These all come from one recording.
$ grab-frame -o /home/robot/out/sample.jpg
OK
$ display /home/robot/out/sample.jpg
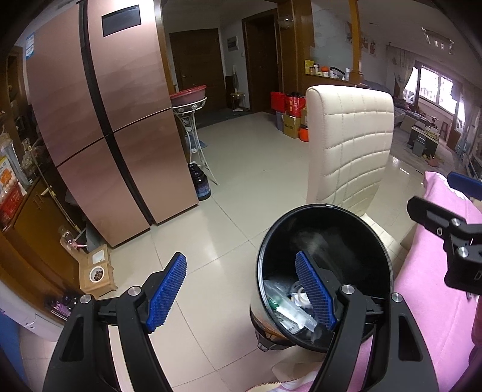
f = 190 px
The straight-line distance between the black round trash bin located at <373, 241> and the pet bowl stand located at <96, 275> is 1.45 m.
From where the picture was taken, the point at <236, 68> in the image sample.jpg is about 2.97 m away.
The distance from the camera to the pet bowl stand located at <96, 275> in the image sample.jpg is 0.92 m.
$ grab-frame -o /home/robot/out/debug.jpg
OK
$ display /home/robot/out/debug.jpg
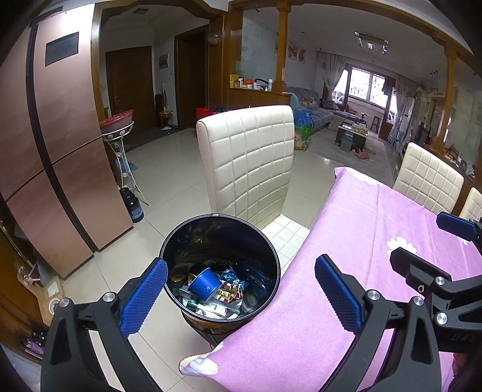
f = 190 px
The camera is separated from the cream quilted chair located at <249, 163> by 0.54 m.
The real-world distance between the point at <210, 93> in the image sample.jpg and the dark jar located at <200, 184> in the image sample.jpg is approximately 2.98 m.
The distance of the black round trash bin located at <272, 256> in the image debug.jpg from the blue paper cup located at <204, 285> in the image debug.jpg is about 0.18 m.
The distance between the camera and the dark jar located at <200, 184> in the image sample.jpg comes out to 1.46 m.
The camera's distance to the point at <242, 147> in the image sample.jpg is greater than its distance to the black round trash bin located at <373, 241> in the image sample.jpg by 1.96 m.
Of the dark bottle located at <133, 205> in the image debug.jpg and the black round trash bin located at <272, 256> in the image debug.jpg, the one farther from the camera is the dark bottle.
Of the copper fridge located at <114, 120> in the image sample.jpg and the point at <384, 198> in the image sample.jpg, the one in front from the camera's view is the copper fridge located at <114, 120> in the image sample.jpg.
